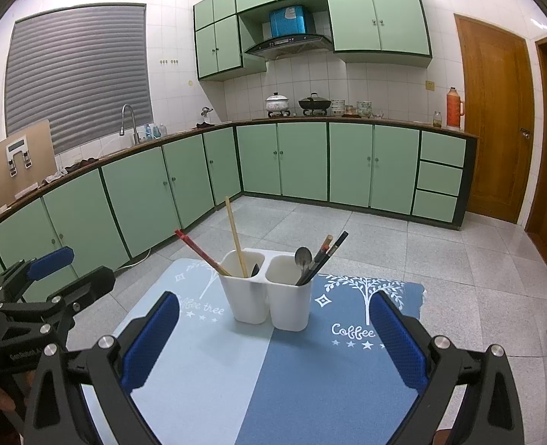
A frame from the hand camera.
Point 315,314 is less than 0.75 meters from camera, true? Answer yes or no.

yes

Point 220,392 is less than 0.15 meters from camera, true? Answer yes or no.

no

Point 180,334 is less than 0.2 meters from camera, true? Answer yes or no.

no

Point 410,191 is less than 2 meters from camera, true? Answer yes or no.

yes

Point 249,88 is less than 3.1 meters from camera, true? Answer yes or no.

yes

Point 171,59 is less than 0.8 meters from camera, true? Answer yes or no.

no

